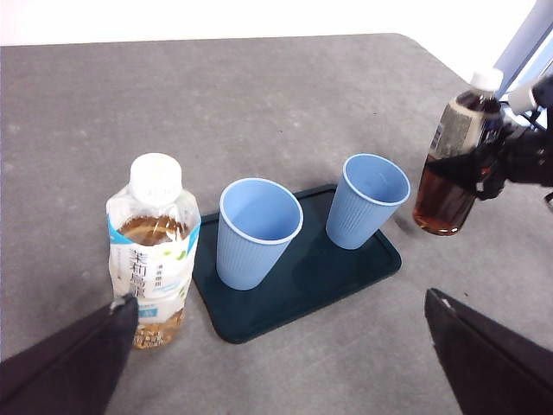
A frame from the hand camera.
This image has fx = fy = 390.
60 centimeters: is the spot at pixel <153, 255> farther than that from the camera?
No.
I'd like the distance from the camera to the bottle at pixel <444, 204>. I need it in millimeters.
Approx. 514 millimeters.
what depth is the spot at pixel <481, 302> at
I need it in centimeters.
Approx. 53.7 centimeters.
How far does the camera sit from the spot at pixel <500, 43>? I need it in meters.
Approx. 1.596 meters.
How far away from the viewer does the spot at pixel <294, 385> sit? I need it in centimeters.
Approx. 39.6 centimeters.
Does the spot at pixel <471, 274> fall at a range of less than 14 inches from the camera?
No.
